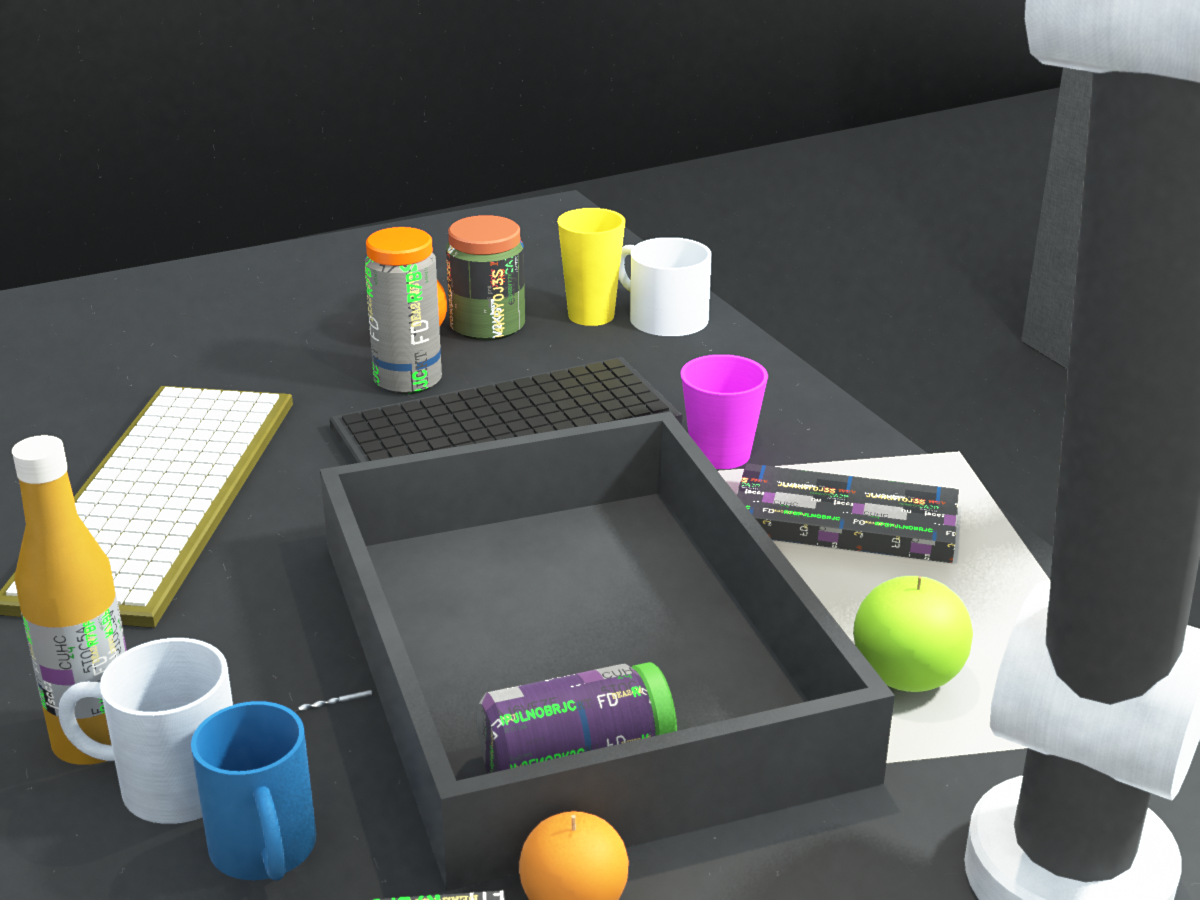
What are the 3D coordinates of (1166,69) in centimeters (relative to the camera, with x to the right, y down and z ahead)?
(21.3, -14.3, 59.1)

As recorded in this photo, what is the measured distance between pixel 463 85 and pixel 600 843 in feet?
9.332

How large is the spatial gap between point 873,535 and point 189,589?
549 millimetres

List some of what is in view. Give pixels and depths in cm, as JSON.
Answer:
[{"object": "keyboard", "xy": [169, 490], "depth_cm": 134.1}, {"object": "jar", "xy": [485, 277], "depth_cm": 158.8}]

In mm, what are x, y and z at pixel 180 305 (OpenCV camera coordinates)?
(-453, -156, 1701)

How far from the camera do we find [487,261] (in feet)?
5.181

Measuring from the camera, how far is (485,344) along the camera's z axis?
5.320 ft

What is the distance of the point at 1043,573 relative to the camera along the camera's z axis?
1.267 metres

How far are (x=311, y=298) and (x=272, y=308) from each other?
0.046m

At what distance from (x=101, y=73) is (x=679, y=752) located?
2.580 m

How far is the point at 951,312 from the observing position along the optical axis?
3189mm

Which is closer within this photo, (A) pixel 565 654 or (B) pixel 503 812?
(B) pixel 503 812

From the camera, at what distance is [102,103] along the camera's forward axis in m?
3.170

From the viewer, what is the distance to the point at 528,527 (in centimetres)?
131.7

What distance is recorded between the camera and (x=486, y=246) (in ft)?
5.165

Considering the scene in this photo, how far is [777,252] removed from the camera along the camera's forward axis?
3.452m

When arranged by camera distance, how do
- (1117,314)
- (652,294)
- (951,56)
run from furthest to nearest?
1. (951,56)
2. (652,294)
3. (1117,314)

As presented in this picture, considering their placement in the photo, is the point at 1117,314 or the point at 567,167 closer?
the point at 1117,314
